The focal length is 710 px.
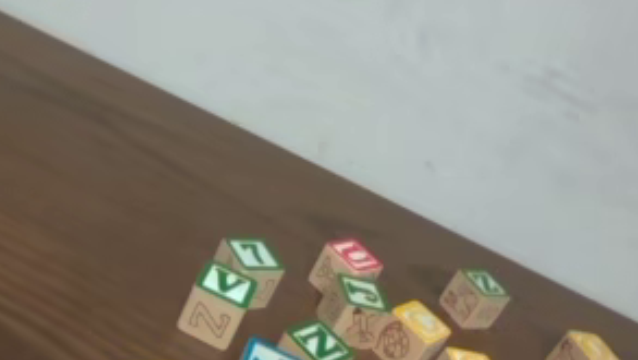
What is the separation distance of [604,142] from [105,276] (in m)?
0.414

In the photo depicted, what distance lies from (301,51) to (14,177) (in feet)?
0.901

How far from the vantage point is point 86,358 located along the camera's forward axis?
32.0 cm

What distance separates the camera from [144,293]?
382 millimetres

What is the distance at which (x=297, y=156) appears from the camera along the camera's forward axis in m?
0.634

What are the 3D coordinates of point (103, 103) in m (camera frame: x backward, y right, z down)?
(-0.560, -0.174, -0.061)

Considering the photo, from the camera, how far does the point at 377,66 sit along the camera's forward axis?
1.972ft

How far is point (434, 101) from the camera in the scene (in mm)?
604

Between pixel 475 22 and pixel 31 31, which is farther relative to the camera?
pixel 31 31

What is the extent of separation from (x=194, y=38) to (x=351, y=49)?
135 mm

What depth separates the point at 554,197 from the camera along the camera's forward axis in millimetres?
617

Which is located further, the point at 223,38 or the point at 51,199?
the point at 223,38

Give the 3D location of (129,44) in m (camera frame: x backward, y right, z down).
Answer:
(-0.625, -0.169, -0.120)

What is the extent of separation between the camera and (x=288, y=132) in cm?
63.2

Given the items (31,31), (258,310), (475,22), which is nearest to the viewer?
(258,310)

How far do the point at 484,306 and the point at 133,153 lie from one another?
26.9cm

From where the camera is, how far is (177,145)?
1.805ft

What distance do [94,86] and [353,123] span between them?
22.1 cm

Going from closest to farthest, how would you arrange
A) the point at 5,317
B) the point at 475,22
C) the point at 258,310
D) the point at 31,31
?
the point at 5,317 → the point at 258,310 → the point at 475,22 → the point at 31,31

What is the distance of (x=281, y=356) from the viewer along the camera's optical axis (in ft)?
1.108

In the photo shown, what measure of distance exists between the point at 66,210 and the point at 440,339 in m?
0.235

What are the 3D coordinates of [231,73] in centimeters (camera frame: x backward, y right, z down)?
(-62.0, -7.7, -9.2)

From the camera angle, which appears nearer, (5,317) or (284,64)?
(5,317)
